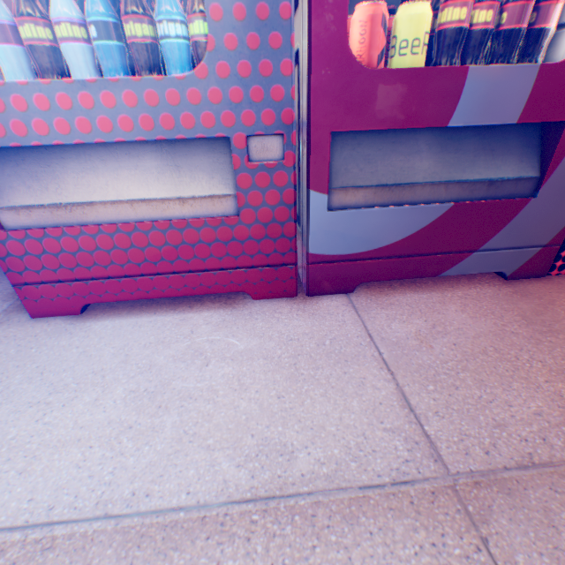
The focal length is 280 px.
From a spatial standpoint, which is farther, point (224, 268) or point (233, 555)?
point (224, 268)

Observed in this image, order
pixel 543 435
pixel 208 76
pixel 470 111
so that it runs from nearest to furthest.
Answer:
pixel 543 435 < pixel 208 76 < pixel 470 111

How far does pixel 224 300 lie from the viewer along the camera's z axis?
123 centimetres

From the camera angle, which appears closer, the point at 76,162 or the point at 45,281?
the point at 76,162

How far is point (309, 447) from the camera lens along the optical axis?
666 mm

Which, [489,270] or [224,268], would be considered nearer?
[224,268]

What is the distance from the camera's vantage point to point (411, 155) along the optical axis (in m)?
1.03

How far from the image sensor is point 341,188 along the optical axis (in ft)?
3.37

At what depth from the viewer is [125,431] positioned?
72 centimetres

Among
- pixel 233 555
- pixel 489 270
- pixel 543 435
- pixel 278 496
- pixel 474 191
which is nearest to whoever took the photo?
pixel 233 555

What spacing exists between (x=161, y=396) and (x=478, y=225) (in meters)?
1.31

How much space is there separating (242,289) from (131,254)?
17.3 inches

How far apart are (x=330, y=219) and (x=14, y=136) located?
1.03m

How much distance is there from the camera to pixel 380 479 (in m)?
0.60

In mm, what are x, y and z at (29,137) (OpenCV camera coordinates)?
(-765, -439, 854)

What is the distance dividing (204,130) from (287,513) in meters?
1.02

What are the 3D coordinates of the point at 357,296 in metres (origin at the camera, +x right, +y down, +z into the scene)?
(0.33, 0.06, 1.22)

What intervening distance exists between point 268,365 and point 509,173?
114cm

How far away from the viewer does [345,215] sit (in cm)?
106

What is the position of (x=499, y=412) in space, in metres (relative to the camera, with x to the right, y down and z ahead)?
(0.56, 0.33, 0.72)

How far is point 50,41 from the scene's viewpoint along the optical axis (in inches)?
34.9

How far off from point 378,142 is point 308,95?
0.31 m

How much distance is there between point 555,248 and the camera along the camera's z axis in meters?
1.22
